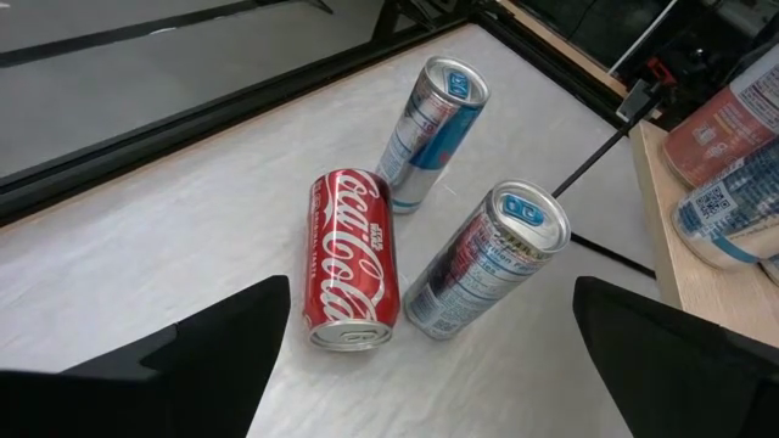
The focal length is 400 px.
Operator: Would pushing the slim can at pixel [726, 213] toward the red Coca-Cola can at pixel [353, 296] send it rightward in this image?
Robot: no
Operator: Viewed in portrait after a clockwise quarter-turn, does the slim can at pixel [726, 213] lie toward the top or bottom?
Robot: bottom
